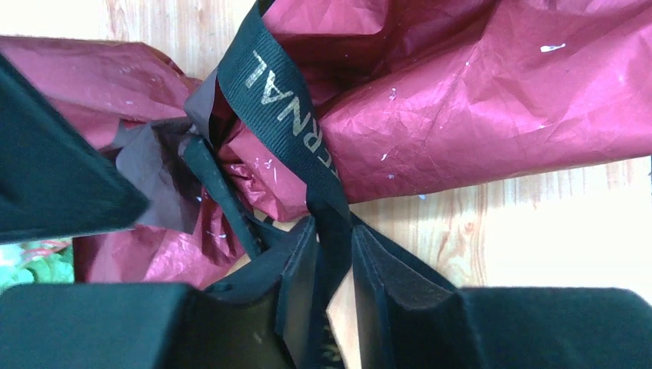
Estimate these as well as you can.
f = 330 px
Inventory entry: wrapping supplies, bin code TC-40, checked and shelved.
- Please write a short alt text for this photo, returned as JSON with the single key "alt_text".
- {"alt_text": "Black gripper fingers at a dark lettered strap lying over crinkled shiny pink material on a light wood surface"}
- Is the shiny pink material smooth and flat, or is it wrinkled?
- It is wrinkled, with creases and folds.
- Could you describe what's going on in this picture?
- Shiny, crinkled dark pink material lies on a pale wood-grain surface, with a dark ribbon-like strap with light lettering running across it. Black gripper fingers reach in from the bottom edge close to the strap, and another dark, blurry shape juts in from the left. A bit of crumpled green material shows at the lower left.
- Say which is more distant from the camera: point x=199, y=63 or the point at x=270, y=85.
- The more distant is point x=199, y=63.
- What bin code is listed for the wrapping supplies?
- TC-40
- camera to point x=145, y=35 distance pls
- It's about 28.6 centimeters away.
